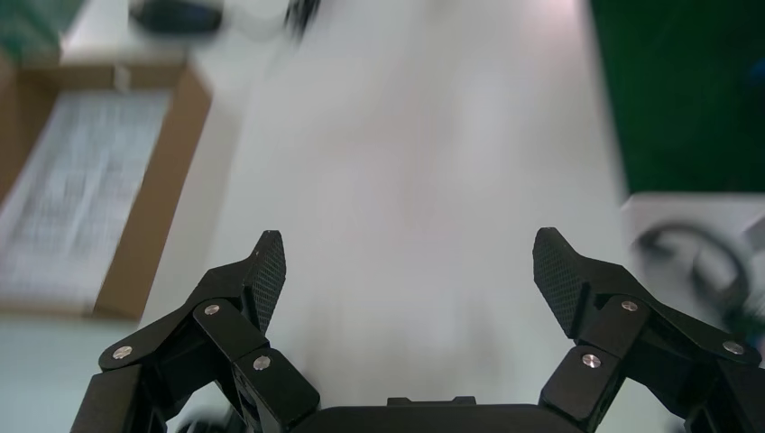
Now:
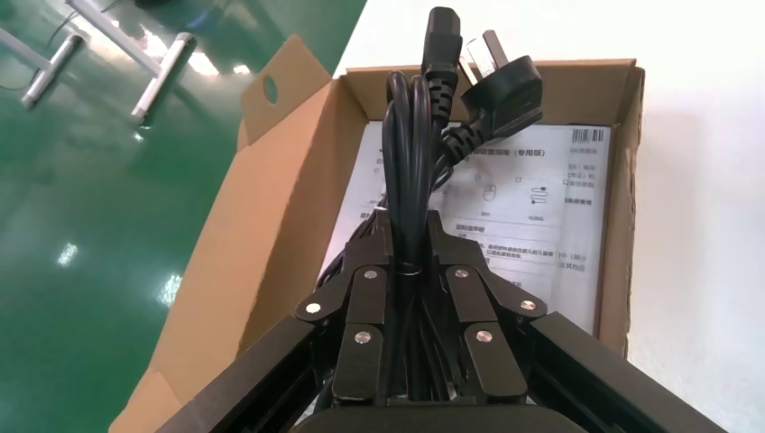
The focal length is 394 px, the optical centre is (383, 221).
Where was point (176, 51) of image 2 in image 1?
out of view
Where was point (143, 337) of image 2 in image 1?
out of view
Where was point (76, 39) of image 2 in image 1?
out of view
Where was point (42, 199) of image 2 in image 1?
out of view
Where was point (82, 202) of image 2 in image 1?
out of view
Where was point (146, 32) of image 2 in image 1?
out of view
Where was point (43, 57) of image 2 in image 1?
out of view
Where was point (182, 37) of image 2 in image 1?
out of view
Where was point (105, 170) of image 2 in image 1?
out of view
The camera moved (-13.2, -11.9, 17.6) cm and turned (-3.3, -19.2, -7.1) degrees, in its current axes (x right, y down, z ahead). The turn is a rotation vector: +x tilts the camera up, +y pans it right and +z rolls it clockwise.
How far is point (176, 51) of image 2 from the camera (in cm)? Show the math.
In image 1: out of view, so can't triangulate
Depth ≈ 167.5 cm
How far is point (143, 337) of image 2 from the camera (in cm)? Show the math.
In image 1: out of view, so can't triangulate
Depth ≈ 121.0 cm
